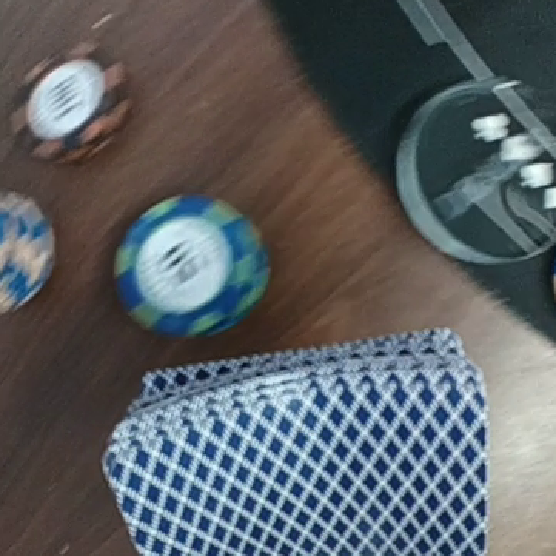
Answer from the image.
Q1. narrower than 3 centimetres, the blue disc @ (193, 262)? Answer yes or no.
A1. No.

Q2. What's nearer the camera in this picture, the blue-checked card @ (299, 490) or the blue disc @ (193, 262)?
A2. The blue-checked card.

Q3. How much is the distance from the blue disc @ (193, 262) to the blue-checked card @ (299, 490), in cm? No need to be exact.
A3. 9 centimetres.

